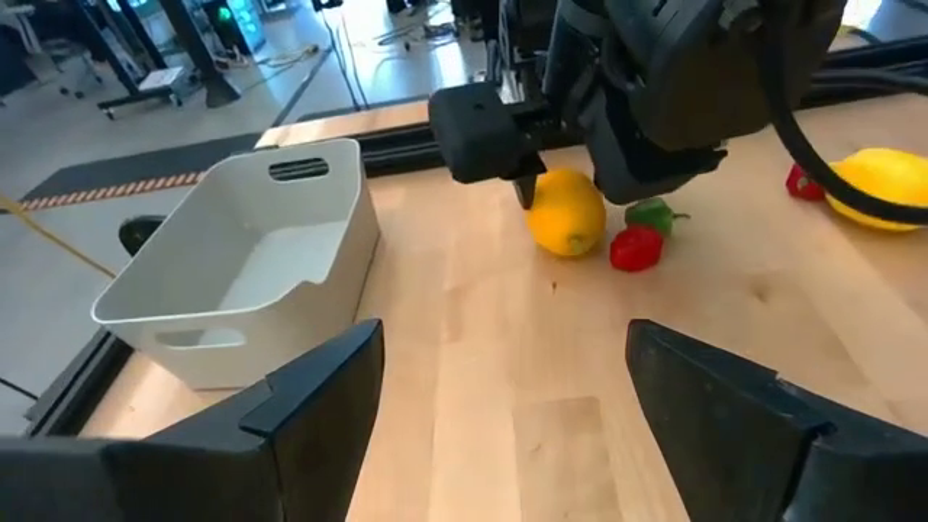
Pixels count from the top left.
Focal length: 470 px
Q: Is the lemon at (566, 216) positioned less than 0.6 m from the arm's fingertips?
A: Yes
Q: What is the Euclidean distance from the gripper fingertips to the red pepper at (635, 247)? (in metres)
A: 0.243 m
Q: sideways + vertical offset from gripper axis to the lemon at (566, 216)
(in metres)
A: 0.058 m right and 0.024 m down
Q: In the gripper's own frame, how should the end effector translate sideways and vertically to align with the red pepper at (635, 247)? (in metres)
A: 0.106 m right and 0.043 m down
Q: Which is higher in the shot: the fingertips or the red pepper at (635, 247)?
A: The red pepper at (635, 247)
